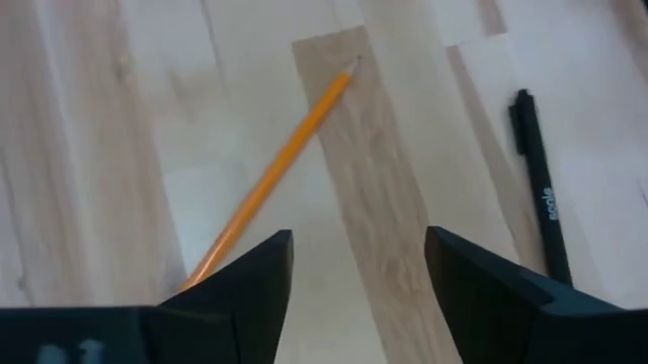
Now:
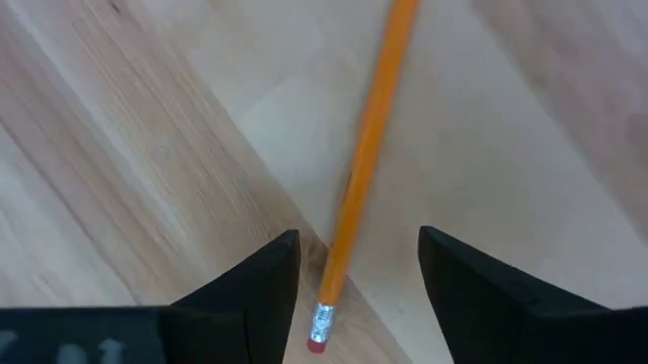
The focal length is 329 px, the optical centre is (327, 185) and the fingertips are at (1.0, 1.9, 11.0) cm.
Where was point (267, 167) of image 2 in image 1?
[172, 214]
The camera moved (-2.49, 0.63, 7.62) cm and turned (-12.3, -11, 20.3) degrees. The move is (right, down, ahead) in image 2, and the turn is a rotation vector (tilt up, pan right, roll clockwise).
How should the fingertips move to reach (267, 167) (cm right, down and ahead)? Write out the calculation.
Match in image 1: (172, 214)
Lens distortion: small, but there's too little parallax to triangulate reliably
Depth by eye ≈ 12.5 cm
Right of the camera = (x − centre x) × depth / focal length = (267 − 327) × 12.5 / 329 = -2.3 cm
Down from the camera = (y − centre y) × depth / focal length = (167 − 185) × 12.5 / 329 = -0.7 cm
Offset = (right, down, depth) − fingertips = (-2.3, -0.7, 12.5) − (1.0, 1.9, 11.0) = (-3.3, -2.6, 1.5) cm
Between the fingers? no
